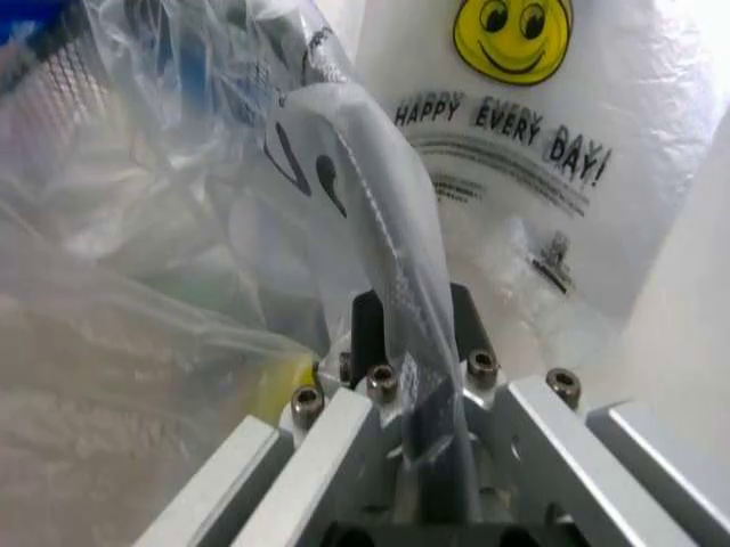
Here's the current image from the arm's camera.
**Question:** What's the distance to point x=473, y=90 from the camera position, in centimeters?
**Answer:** 34.2 cm

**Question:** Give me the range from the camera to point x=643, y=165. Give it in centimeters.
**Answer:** 23.8 cm

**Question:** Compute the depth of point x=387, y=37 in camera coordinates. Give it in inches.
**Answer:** 11.7 in

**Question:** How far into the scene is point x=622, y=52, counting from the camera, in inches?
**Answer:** 9.6 in

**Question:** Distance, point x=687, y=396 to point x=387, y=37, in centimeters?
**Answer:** 39.3 cm

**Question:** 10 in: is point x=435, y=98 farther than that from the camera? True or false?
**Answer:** True

